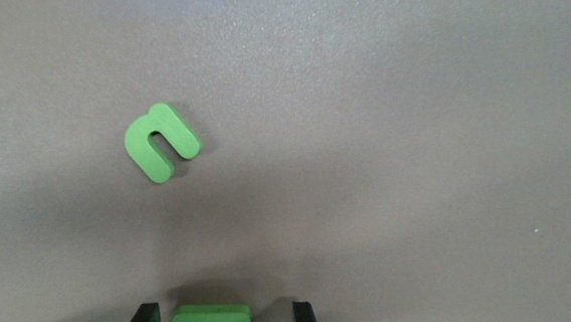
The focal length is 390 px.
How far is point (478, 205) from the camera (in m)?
0.158
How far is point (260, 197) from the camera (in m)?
0.155
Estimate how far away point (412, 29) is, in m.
0.146
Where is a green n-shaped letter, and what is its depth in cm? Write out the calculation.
Pixel: (163, 121)
Opposite edges: (136, 163), (184, 122)
Apparent size = sqrt((184 - 136)^2 + (163 - 122)^2) = 63 px
Real size ≈ 2.4 cm
Distance = focal length * real size / apparent size = 390 * 2.4 / 63 = 14.9 cm
